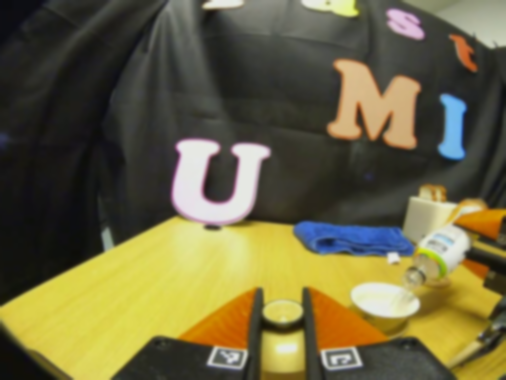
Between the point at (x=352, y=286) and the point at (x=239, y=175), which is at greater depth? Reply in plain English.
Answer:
The point at (x=239, y=175) lies farther out.
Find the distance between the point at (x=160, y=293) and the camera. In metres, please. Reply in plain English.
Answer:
Approximately 0.265 metres.
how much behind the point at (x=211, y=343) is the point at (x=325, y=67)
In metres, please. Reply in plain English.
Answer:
The gap is 0.556 metres.
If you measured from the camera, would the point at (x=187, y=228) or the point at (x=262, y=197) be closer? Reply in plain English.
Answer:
The point at (x=187, y=228) is closer to the camera.
